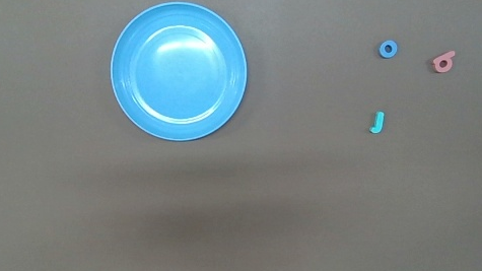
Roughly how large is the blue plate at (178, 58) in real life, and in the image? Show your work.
Real size: about 19.8 cm
Edges: (178, 2), (178, 140)
Size in the image = 140 - 2 = 138 px
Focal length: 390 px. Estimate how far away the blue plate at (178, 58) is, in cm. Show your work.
Distance from the camera = focal length * real size / size in the image = 390 * 19.8 / 138 = 56.0 cm
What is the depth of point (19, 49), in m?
0.59
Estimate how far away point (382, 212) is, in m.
0.62
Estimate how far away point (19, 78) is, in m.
0.60
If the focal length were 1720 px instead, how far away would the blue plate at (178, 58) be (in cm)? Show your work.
Distance from the camera = focal length * real size / size in the image = 1720 * 19.8 / 138 = 246.8 cm
